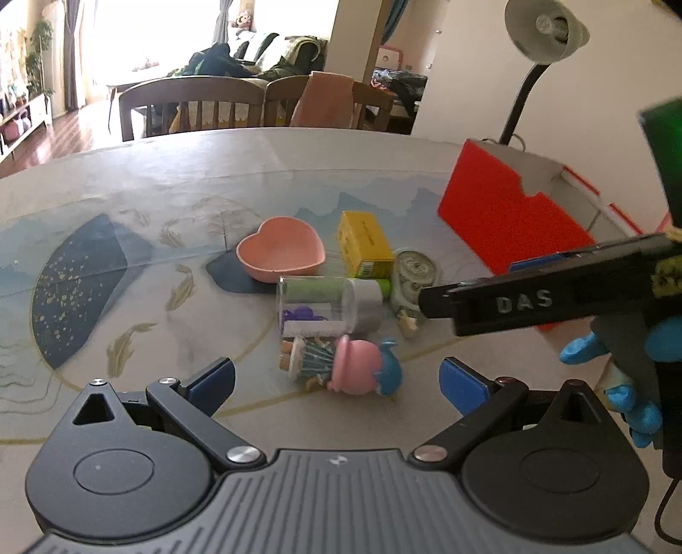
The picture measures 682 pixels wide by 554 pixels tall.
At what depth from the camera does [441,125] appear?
1013mm

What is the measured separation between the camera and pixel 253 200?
33.2 cm

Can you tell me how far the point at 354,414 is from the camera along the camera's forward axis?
186mm

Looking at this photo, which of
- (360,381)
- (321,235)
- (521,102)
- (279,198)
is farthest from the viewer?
(521,102)

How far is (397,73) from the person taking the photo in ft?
9.97

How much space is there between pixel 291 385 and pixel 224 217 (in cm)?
18.9

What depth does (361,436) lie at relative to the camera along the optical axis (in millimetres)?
176

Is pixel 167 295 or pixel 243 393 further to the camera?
pixel 167 295

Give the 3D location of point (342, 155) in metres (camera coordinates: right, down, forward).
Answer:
(0.007, -0.197, 0.464)

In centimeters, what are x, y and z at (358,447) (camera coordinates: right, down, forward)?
(1.2, 9.6, 17.1)

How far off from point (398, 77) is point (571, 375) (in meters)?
3.60

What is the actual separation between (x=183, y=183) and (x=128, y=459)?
0.35m

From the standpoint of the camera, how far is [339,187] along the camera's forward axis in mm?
387

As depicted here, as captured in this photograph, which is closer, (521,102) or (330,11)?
(521,102)

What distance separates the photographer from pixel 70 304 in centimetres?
19.0

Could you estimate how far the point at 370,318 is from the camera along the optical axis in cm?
20.6

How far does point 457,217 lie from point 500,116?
70.4cm

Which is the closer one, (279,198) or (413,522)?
(413,522)

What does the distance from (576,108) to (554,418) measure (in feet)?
2.92

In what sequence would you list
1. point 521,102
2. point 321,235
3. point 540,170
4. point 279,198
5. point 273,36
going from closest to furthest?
point 321,235 < point 279,198 < point 540,170 < point 521,102 < point 273,36

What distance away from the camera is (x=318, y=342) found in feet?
0.63

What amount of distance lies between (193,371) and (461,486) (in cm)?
17.8

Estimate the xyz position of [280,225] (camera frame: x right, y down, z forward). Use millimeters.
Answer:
(-50, -51, 272)
